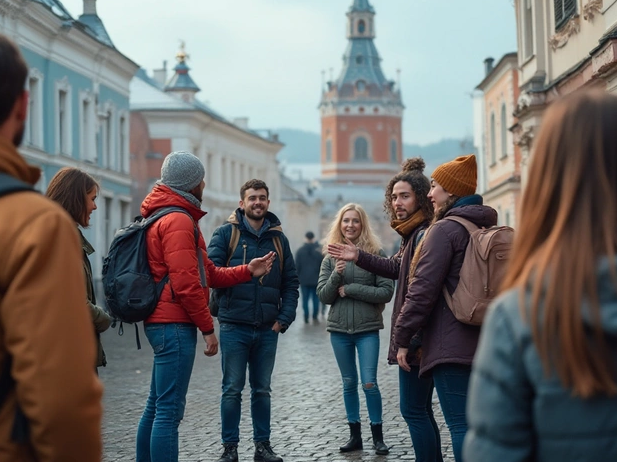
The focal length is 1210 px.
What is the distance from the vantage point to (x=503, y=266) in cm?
572

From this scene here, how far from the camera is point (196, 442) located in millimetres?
8915

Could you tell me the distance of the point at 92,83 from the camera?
120 feet

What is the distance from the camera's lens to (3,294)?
2934 mm

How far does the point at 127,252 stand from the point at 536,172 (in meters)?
3.95

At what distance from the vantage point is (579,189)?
2783mm

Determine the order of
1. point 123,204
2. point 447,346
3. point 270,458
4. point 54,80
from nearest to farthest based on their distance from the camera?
point 447,346 < point 270,458 < point 54,80 < point 123,204

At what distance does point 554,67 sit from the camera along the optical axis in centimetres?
1978

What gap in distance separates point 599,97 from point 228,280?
4.81 meters

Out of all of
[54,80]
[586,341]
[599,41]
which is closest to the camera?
[586,341]

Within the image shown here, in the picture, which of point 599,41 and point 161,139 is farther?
point 161,139

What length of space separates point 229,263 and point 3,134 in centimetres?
500

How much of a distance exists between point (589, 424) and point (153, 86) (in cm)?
5547

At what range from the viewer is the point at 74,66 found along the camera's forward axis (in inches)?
1355

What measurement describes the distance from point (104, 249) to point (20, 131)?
3507cm

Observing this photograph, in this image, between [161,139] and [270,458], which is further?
[161,139]

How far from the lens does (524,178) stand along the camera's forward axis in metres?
24.1

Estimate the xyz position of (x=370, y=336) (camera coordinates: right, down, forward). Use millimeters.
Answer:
(444, 756, 8655)

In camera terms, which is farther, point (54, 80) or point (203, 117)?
point (203, 117)

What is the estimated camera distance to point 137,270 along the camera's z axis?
6.46m

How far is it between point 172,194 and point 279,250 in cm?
161

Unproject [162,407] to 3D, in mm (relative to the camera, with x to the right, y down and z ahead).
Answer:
(-777, 939, 6425)

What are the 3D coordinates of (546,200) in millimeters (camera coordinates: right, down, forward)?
(554, -71, 2812)
